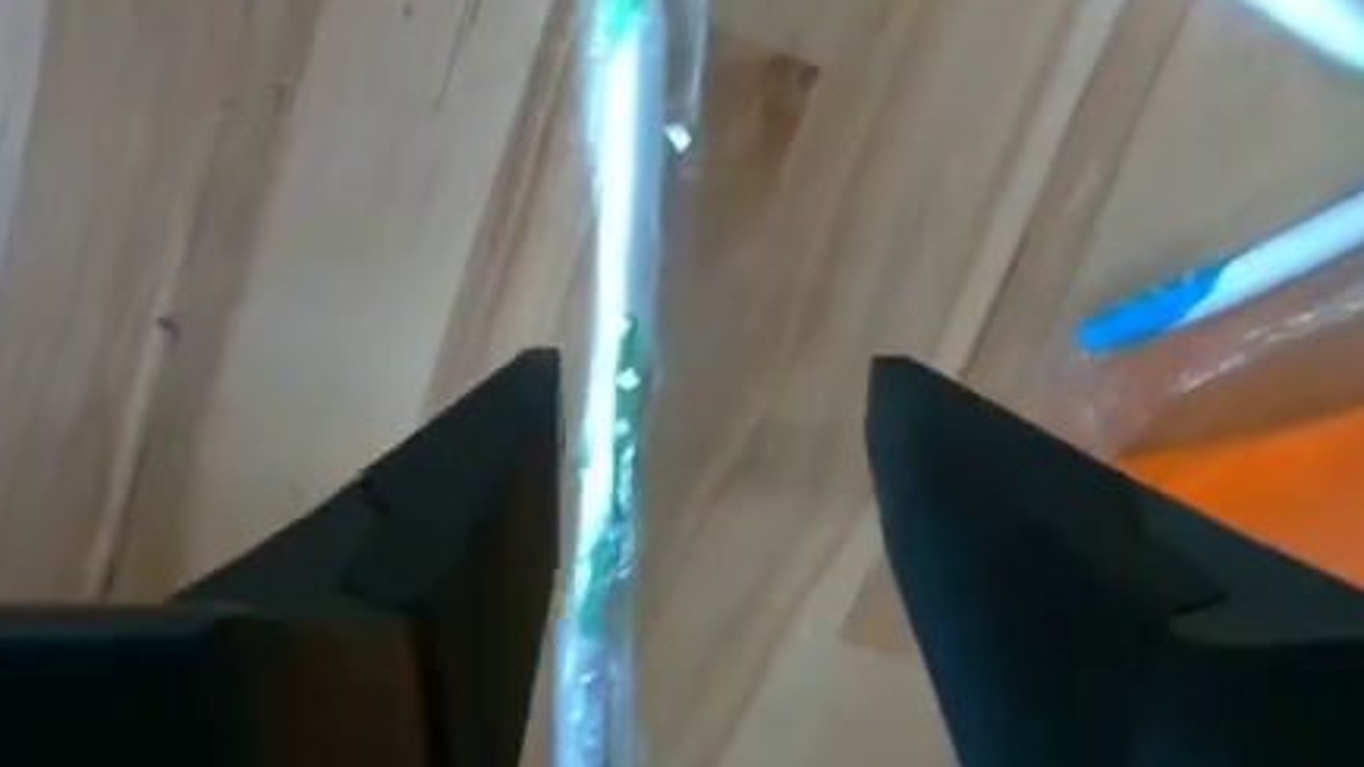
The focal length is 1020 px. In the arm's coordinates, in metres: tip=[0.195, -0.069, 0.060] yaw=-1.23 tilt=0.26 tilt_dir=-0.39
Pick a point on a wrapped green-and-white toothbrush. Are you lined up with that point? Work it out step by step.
Wrapped green-and-white toothbrush: at (623, 231)
Going straight down, the gripper lands at: (634, 311)
Gap right in the picture ~ -0.002 m
Gap up in the picture ~ 0.012 m
Picture right, in the arm's axes = (cos(yaw), sin(yaw)) = (cos(-1.23), sin(-1.23)) = (0.334, -0.942)
Picture up, in the arm's axes = (-sin(yaw), cos(yaw)) = (0.942, 0.334)
Move = gap right * picture right + gap up * picture up = -0.002 * (0.334, -0.942) + 0.012 * (0.942, 0.334) = (0.011, 0.006) m
Target = tip + move = (0.195, -0.069) + (0.011, 0.006) = (0.206, -0.063) m
Length of the move = sqrt(0.011**2 + 0.006**2) = 0.013 m
Lined up (within 0.02 m)? 0.013 < 0.02, so yes
